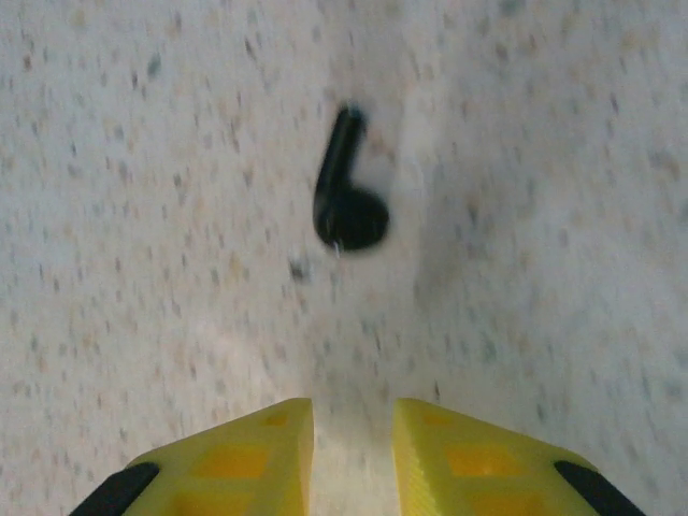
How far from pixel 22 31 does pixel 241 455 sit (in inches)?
5.06

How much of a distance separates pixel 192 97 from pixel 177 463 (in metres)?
0.084

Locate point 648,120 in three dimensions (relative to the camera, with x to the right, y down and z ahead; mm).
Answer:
(59, -28, 81)

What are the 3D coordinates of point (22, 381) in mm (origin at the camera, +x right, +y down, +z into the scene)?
(-101, 37, 130)

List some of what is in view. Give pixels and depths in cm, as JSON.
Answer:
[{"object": "pale speckled table", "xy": [558, 151], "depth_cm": 8.6}, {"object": "single black earbud", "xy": [346, 196], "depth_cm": 9.2}]

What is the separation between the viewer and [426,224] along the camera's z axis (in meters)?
0.094

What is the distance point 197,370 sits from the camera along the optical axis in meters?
0.113

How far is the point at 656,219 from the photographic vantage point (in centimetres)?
8.3

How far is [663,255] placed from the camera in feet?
0.273

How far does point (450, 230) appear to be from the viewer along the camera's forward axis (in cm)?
9.3

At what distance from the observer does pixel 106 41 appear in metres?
0.109

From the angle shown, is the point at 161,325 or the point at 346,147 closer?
the point at 346,147

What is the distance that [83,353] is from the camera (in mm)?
122

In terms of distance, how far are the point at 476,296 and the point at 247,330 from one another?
5.7 centimetres

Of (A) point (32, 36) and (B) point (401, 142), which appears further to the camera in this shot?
(A) point (32, 36)

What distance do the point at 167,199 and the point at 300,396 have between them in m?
0.062

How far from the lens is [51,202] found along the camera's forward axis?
11.9cm
